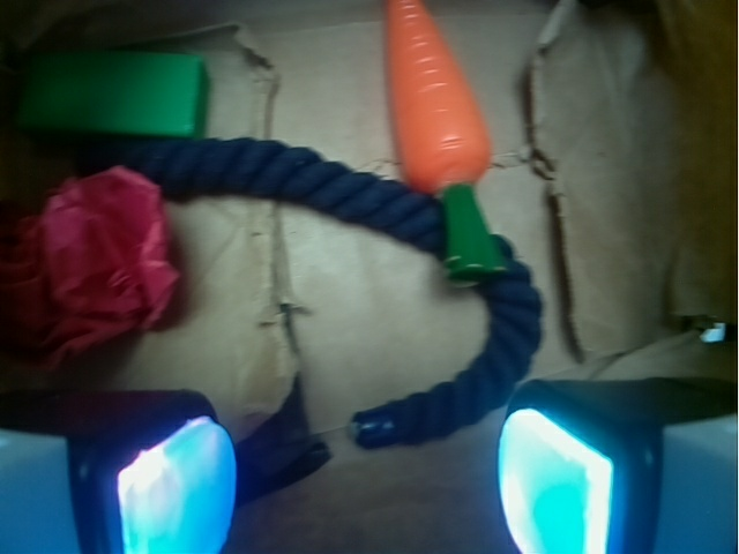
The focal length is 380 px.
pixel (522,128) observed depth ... 0.15 meters
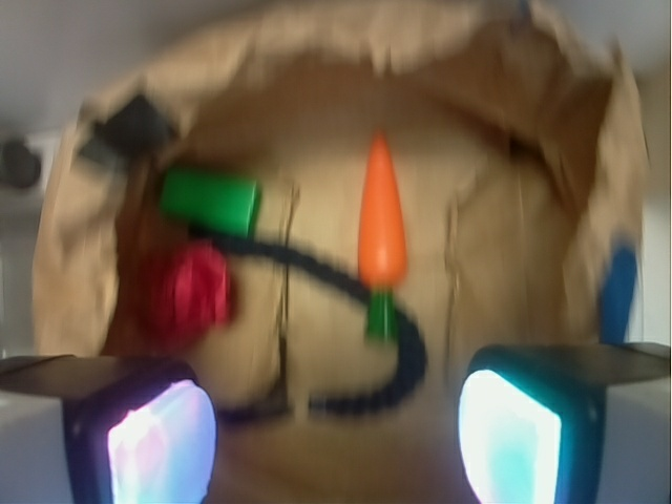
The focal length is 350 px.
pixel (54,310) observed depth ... 0.13 meters
